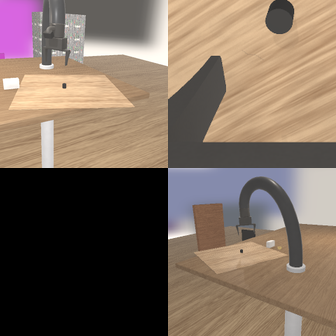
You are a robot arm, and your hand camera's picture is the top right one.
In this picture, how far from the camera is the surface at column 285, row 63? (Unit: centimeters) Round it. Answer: 26 cm
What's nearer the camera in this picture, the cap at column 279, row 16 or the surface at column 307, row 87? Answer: the cap at column 279, row 16
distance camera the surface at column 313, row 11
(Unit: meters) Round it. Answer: 0.24 m
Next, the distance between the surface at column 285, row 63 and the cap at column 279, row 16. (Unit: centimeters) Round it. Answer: 5 cm
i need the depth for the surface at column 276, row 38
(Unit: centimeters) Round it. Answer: 25 cm
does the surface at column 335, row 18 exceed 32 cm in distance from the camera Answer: no
